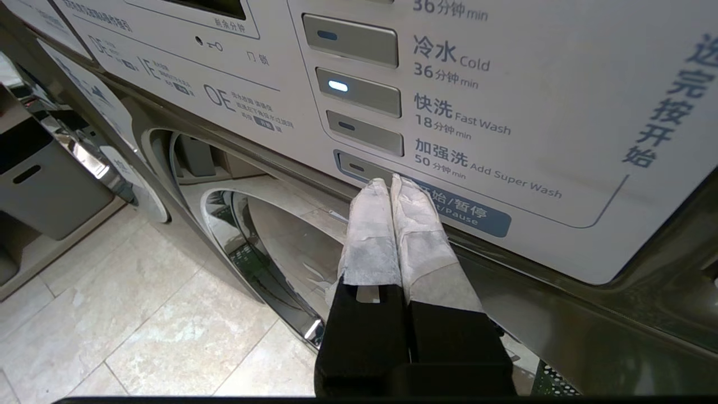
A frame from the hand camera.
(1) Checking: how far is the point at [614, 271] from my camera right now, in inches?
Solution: Approx. 3.9 inches.
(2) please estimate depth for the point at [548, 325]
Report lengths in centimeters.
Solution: Approx. 13.0 centimeters.
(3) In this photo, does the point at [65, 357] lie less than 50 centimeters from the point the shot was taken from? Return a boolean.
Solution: False
